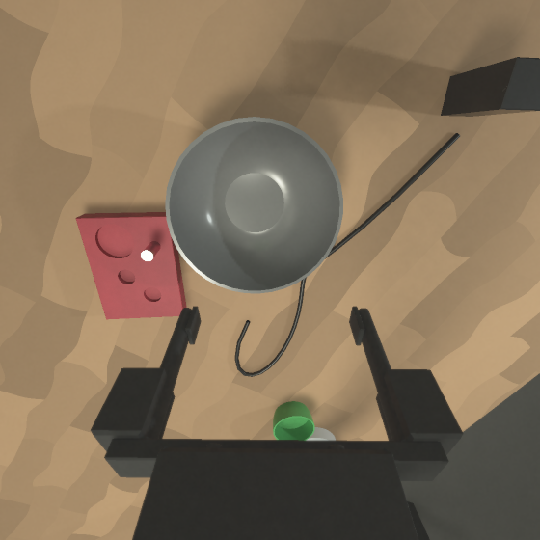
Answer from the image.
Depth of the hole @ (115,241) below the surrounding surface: 0.5cm
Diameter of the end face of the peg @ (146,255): 1.1cm
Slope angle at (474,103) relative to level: 90°
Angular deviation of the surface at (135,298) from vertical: 90°
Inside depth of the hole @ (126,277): 0.6cm
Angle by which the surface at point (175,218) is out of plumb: 18°
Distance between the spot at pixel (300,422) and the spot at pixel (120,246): 34.4cm
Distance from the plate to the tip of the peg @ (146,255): 2.5cm
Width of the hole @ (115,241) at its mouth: 3.5cm
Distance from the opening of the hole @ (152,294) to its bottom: 0.5cm
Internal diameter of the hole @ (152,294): 1.8cm
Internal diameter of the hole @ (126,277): 1.7cm
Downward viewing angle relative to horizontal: 64°
